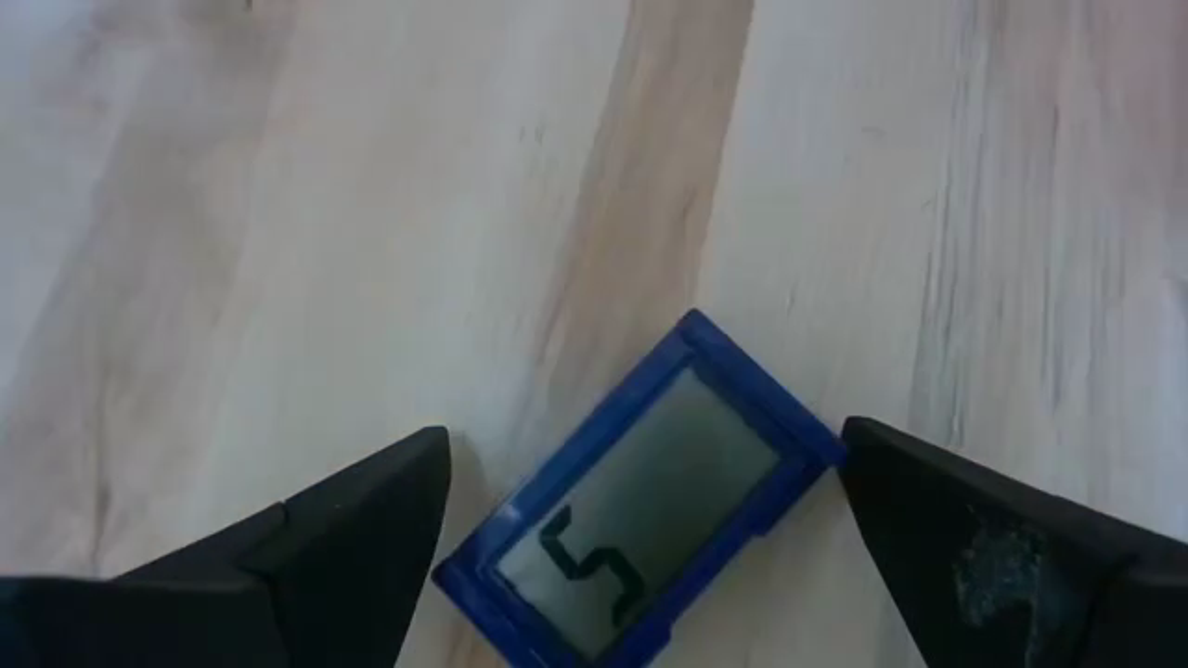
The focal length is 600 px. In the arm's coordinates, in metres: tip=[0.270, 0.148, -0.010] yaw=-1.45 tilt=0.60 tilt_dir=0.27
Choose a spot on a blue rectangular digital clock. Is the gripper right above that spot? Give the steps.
Blue rectangular digital clock: at (698, 451)
Going straight down, the gripper lands at: (653, 444)
Gap right in the picture ≈ 0.008 m
Gap up in the picture ≈ -0.002 m
Picture right, in the arm's axes = (cos(yaw), sin(yaw)) = (cos(-1.45), sin(-1.45)) = (0.121, -0.993)
Picture up, in the arm's axes = (-sin(yaw), cos(yaw)) = (0.993, 0.121)
Move = gap right * picture right + gap up * picture up = 0.008 * (0.121, -0.993) + (-0.002) * (0.993, 0.121) = (-0.001, -0.008) m
New position = tip + move = (0.270, 0.148) + (-0.001, -0.008) = (0.269, 0.140) m
Length of the move = sqrt((-0.001)^2 + (-0.008)^2) = 0.008 m
Lined up (within 0.02 m)? 0.008 < 0.02, so yes
